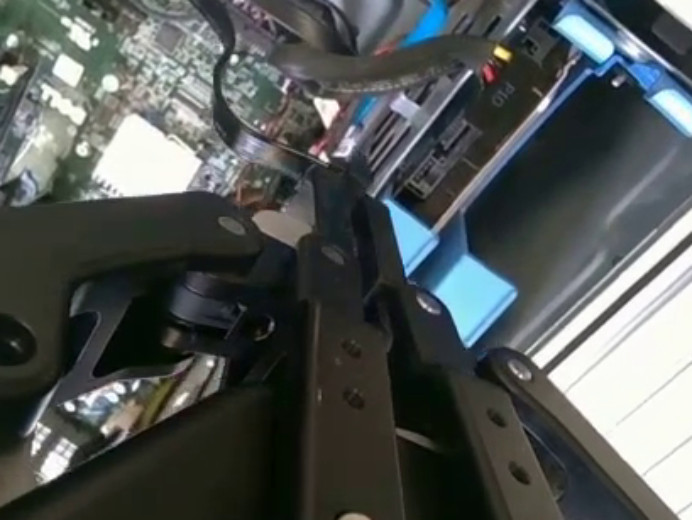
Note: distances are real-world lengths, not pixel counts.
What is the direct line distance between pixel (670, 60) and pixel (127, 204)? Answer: 14.7 cm.
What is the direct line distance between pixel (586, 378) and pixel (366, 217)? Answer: 29.0 cm.
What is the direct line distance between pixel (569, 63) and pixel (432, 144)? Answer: 4.4 cm.
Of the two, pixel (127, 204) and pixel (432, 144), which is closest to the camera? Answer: Pixel (127, 204).
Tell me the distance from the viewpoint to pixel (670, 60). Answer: 17.6 cm.
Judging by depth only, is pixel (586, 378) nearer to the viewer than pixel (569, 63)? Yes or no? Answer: No.
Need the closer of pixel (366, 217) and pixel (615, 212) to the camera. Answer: Pixel (366, 217).
